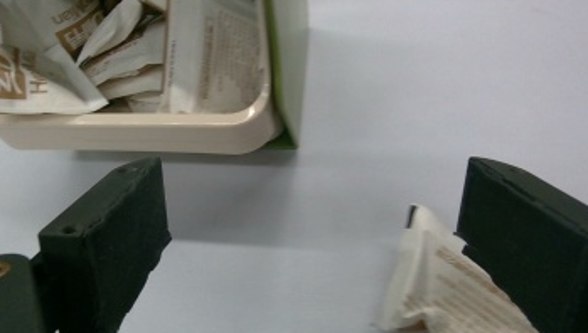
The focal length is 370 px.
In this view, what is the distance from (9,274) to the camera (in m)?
0.06

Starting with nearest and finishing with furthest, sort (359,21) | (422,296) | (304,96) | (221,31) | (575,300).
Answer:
(575,300) < (422,296) < (221,31) < (304,96) < (359,21)

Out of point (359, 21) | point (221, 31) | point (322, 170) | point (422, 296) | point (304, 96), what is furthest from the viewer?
point (359, 21)

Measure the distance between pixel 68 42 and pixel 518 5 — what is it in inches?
11.44

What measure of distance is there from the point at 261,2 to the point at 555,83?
0.631ft

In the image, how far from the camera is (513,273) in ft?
0.26

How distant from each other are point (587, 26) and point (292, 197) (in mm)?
229

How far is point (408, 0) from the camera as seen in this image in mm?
279

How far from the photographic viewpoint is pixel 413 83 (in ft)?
0.74

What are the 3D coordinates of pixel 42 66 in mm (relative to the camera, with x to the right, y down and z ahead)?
(-108, -43, 152)

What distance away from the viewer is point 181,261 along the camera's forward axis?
17.0 centimetres

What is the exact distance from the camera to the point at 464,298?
0.14 metres

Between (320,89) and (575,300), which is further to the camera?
(320,89)

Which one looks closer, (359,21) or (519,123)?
(519,123)

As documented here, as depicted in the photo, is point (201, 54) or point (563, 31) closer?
point (201, 54)

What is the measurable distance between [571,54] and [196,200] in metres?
0.24

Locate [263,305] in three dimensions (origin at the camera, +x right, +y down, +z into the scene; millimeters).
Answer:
(-13, 58, 156)

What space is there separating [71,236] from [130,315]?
11.7cm

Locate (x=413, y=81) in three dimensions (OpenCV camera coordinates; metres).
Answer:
(0.073, -0.053, 0.226)

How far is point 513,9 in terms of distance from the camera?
0.26 metres

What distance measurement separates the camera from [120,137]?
144 millimetres

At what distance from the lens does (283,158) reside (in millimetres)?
200

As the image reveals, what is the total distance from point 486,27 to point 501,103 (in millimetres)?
74
